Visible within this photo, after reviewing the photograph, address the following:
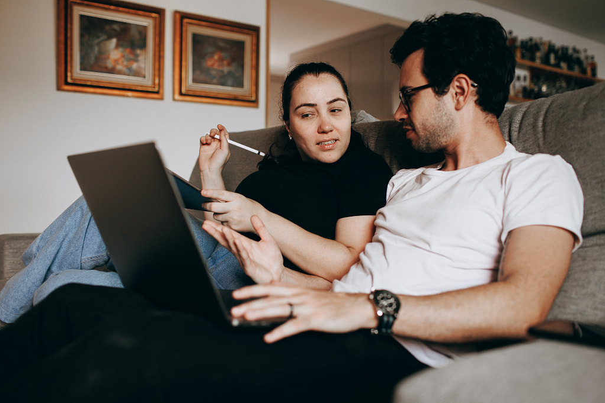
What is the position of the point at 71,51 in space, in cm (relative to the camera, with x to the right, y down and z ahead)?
(-160, -104, 287)

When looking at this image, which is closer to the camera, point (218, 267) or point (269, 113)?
point (218, 267)

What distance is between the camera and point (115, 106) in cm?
303

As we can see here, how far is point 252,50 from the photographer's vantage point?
139 inches

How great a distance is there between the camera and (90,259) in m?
1.25

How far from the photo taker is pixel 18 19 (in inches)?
108

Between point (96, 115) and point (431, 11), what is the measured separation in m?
3.54

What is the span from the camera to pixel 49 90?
2.83 metres

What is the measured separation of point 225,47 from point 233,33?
13cm

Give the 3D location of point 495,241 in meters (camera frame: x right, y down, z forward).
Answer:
(0.39, 0.08, 0.84)

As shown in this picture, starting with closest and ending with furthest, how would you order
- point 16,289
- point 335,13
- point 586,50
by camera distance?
point 16,289
point 335,13
point 586,50

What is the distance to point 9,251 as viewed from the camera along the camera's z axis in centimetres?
158

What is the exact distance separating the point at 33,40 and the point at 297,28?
3.09m

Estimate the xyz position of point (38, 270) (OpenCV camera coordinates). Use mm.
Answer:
(-766, 201, 1199)

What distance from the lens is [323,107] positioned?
1359 millimetres

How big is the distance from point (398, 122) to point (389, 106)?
401cm

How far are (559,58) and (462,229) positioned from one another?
5.76 m

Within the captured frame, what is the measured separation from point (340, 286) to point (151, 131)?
104 inches

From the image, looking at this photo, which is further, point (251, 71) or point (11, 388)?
point (251, 71)

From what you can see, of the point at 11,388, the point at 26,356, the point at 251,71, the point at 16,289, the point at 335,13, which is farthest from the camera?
the point at 335,13

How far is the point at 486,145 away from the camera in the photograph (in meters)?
0.99

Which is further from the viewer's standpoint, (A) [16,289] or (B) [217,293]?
(A) [16,289]

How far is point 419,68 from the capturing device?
106 centimetres
